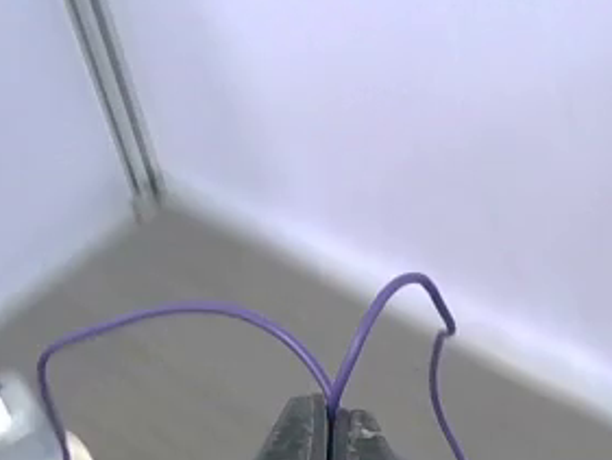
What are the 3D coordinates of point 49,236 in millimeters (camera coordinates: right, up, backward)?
(-259, -8, -878)

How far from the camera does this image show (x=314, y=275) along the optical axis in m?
0.782

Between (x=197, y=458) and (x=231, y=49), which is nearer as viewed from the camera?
(x=197, y=458)

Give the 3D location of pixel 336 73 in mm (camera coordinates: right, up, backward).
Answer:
(25, 123, -694)

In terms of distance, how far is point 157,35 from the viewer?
2.739ft

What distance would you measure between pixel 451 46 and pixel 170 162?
1.457ft

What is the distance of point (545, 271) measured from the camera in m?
0.661

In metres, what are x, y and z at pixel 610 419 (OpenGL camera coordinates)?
(0.230, -0.142, -0.620)

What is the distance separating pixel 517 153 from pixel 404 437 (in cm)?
22.6

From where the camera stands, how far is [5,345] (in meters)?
0.772

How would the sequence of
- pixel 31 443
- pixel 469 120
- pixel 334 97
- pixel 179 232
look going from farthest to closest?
1. pixel 179 232
2. pixel 334 97
3. pixel 469 120
4. pixel 31 443

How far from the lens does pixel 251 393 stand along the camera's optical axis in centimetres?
69.0

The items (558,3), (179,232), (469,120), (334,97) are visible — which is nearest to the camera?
(558,3)

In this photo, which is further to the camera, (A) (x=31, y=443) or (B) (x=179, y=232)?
(B) (x=179, y=232)

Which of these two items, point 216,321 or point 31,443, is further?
point 216,321

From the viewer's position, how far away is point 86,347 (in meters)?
0.755

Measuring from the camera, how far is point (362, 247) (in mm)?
800

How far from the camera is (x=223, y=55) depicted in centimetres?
78.3

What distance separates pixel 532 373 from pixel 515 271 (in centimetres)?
8.4

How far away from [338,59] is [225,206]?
247 mm

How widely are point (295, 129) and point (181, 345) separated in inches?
8.47

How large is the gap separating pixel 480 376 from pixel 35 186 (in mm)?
501

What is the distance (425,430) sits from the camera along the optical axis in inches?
25.12
